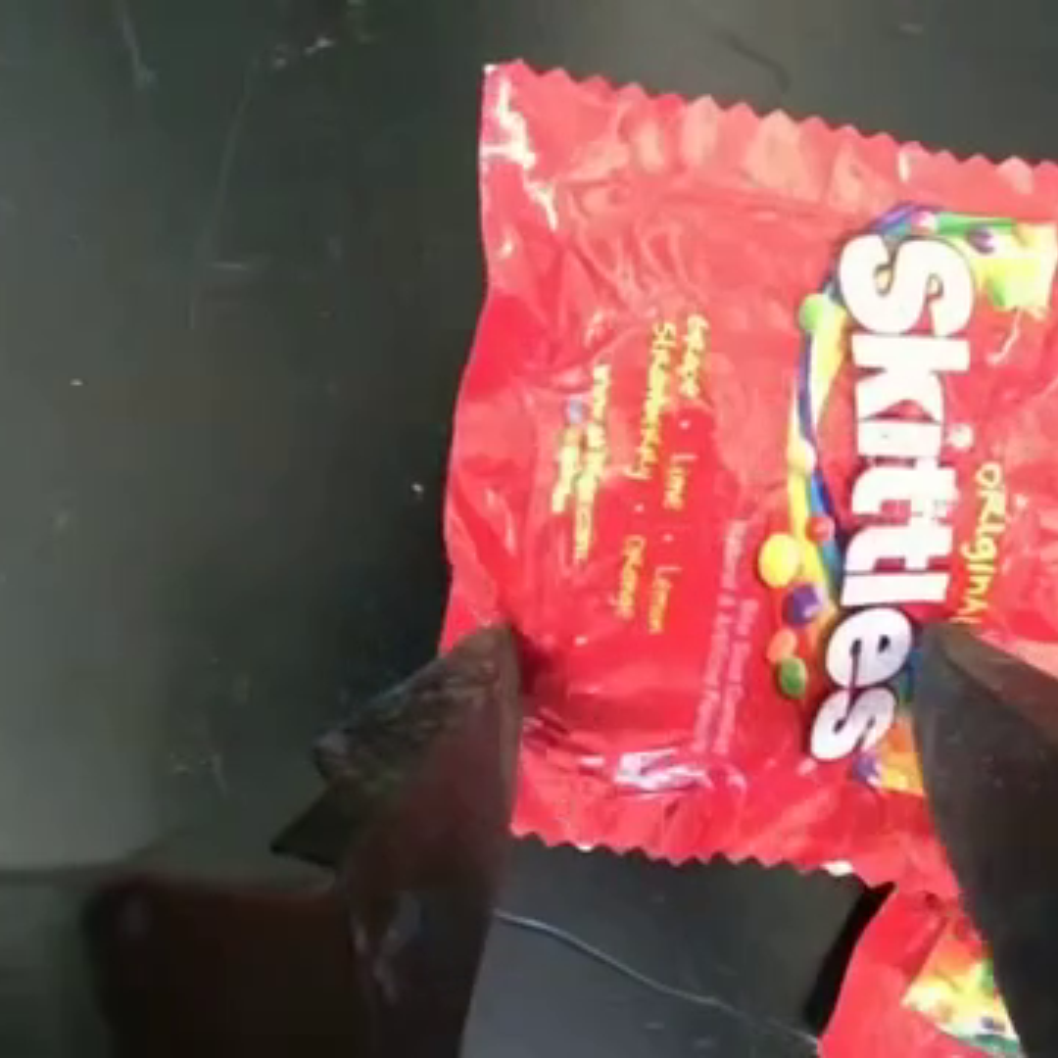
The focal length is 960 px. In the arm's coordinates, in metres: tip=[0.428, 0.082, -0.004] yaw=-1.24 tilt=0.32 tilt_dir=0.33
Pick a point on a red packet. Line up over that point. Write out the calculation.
Red packet: pixel (780, 468)
Spot straight below the gripper: (704, 685)
Gap right in the picture ≈ 0.007 m
Gap up in the picture ≈ 0.025 m
Picture right, in the arm's axes = (cos(yaw), sin(yaw)) = (cos(-1.24), sin(-1.24)) = (0.325, -0.946)
Picture up, in the arm's axes = (-sin(yaw), cos(yaw)) = (0.946, 0.325)
Move = gap right · picture right + gap up · picture up = 0.007 · (0.325, -0.946) + 0.025 · (0.946, 0.325) = (0.026, 0.002) m
Target = tip + move = (0.428, 0.082) + (0.026, 0.002) = (0.454, 0.084) m
Distance to move = √(0.026² + 0.002²) = 0.026 m
Lined up before moving (within 0.02 m)? 0.026 ≥ 0.02, so no
